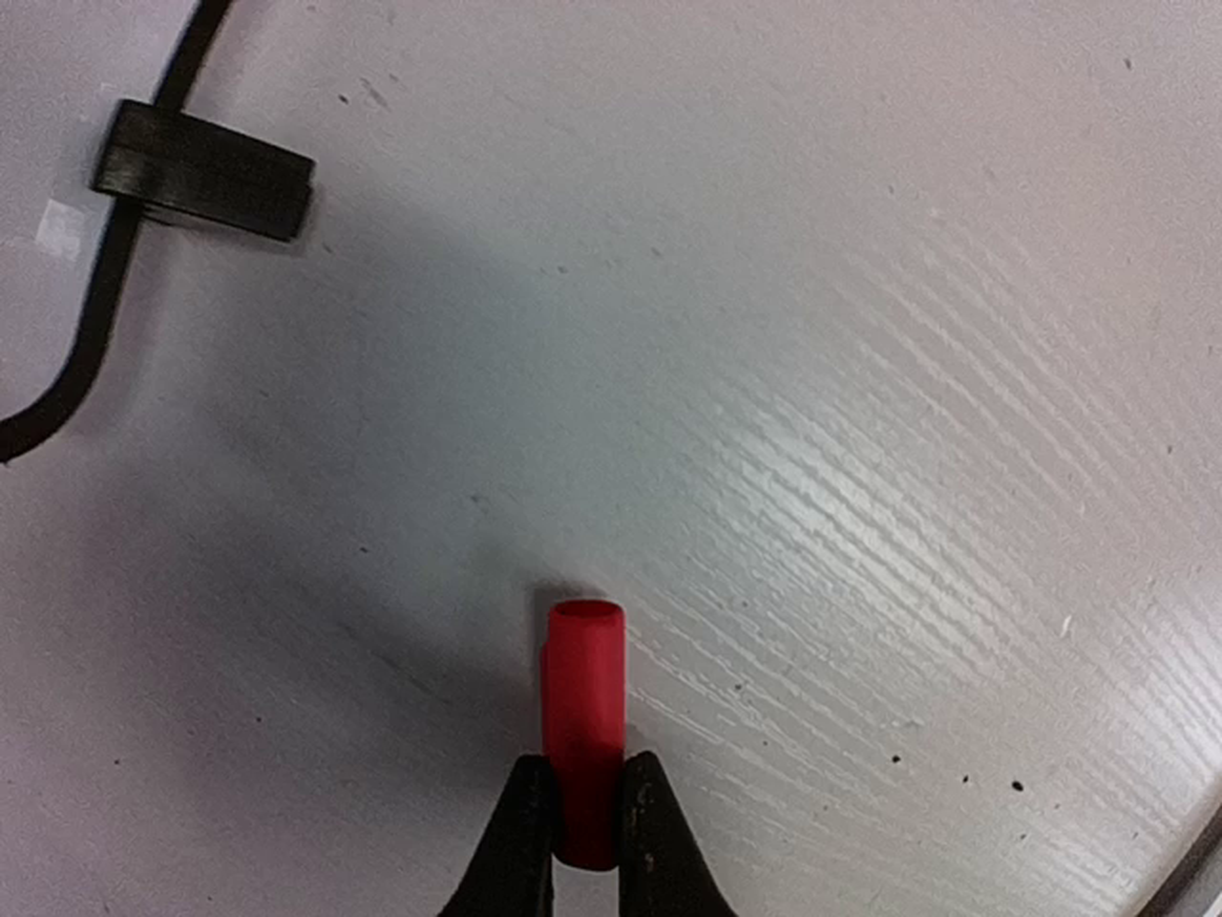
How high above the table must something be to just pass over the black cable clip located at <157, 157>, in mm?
Approx. 33 mm
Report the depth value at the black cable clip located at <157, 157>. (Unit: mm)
Approx. 67 mm
